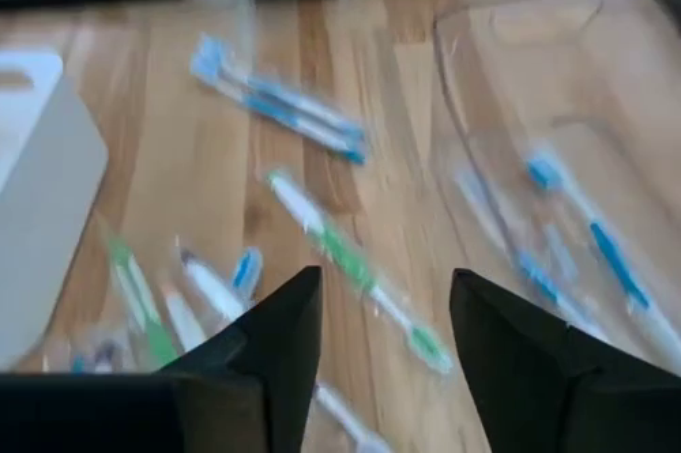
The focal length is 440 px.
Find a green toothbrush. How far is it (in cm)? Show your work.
Location: (333, 242)
Endpoints: (269, 174), (450, 368)
Size in pixels = √((450 - 269)² + (368 - 174)²) = 265 px
Physical size ≈ 18.1 cm
Distance from the camera = focal length · physical size / size in pixels = 440 · 18.1 / 265 = 30.1 cm
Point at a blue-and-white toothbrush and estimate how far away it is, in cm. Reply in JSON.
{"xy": [546, 172], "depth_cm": 31.4}
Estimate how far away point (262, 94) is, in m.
0.376
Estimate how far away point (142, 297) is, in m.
0.270
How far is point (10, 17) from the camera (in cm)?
45.8
